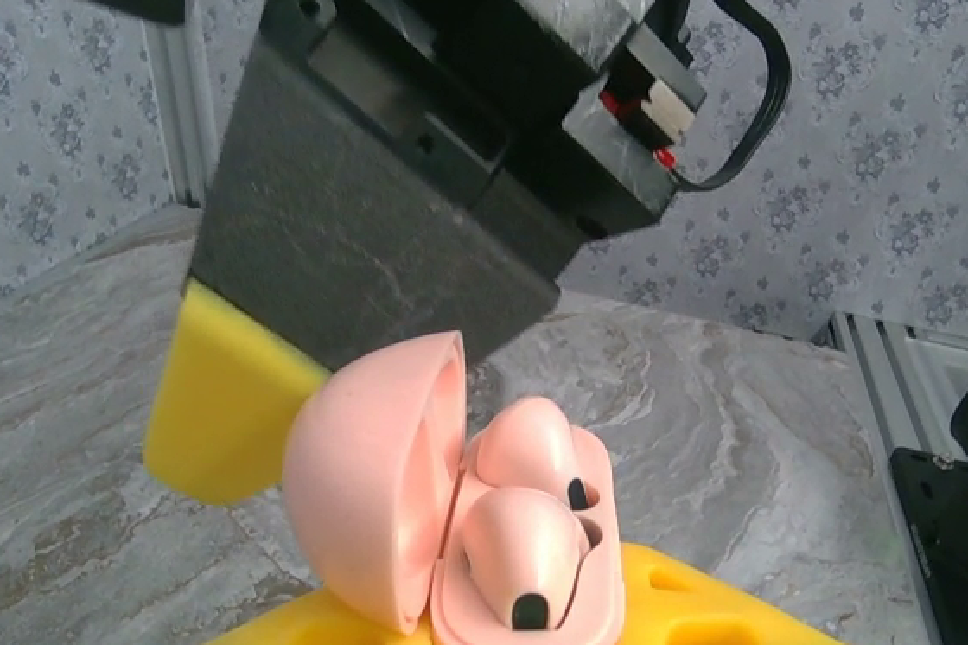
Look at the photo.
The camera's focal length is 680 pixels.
> Would a 0.03 m slot accommodate the pinkish-white earbud near (524, 545) widthwise?
yes
> What distance is the pinkish-white earbud near (524, 545) from the camera at (metres)?
Looks like 0.065 m.
